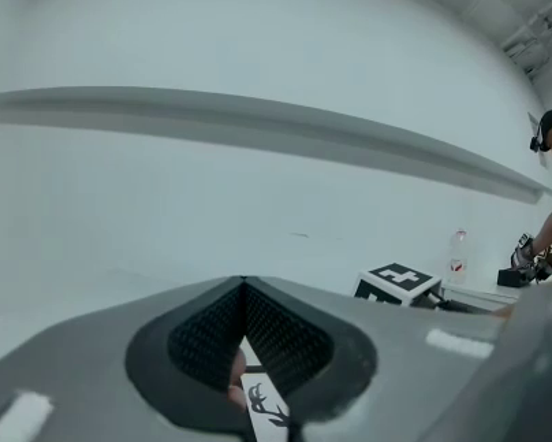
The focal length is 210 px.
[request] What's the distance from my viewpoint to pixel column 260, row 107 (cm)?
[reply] Roughly 69.9 cm.
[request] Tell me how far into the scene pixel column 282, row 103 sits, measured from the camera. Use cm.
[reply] Approximately 66.8 cm.
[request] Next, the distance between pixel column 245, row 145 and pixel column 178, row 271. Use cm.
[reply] Roughly 56.6 cm in a straight line.
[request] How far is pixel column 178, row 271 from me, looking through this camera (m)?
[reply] Estimated at 0.742 m.
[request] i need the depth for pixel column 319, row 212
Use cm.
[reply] I'd say 85.1 cm.
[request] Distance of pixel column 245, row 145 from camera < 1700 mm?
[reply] yes
